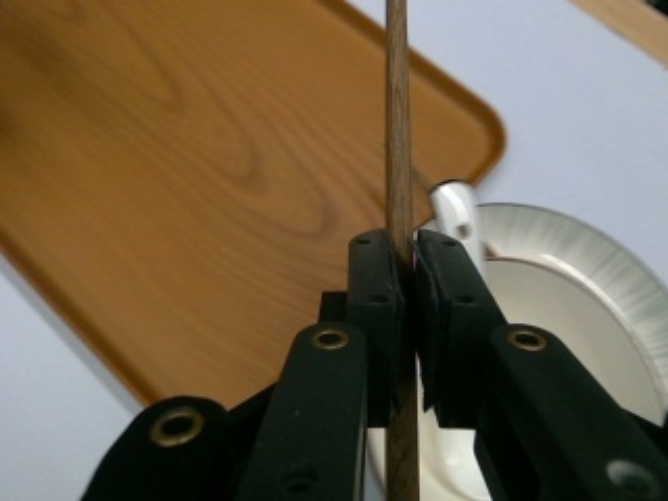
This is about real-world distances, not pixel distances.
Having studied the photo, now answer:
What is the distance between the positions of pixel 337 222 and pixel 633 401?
0.601 feet

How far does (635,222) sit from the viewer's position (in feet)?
0.921

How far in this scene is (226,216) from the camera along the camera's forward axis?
10.19 inches

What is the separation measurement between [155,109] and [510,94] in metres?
0.238

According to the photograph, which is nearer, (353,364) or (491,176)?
(353,364)

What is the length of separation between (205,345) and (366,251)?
15.6cm

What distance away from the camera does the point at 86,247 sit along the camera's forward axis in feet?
0.804

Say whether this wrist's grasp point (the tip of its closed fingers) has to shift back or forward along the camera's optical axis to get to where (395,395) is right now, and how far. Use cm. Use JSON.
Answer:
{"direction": "back", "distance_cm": 2.9}

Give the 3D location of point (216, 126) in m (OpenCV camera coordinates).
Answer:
(-0.072, -0.076, 0.283)

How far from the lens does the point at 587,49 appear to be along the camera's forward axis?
343 millimetres

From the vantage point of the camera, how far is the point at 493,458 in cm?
6.9

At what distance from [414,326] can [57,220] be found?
22.8 cm

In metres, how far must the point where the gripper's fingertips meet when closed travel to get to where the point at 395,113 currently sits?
0.041

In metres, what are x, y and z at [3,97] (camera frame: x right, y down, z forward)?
(-0.194, -0.091, 0.279)

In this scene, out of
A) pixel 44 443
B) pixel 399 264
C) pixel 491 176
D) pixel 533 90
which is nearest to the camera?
pixel 399 264

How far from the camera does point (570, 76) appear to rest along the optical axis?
330 mm

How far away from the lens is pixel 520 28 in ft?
1.131

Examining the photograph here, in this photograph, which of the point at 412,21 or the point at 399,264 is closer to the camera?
the point at 399,264

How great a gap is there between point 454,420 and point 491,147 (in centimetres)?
24.8

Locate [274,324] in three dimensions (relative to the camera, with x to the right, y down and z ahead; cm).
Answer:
(-3.0, 3.8, 23.6)

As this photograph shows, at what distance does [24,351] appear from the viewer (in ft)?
0.732

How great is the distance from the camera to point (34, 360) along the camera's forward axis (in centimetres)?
22.2

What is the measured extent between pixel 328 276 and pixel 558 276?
128 millimetres

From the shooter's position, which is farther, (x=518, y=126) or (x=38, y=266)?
(x=518, y=126)

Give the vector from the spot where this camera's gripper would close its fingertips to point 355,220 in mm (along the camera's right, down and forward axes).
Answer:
(-3, -24, 152)

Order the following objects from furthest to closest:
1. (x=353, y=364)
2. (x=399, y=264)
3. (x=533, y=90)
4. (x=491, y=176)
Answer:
(x=533, y=90)
(x=491, y=176)
(x=399, y=264)
(x=353, y=364)

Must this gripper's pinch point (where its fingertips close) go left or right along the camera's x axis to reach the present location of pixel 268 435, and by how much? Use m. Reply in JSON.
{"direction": "left", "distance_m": 0.024}
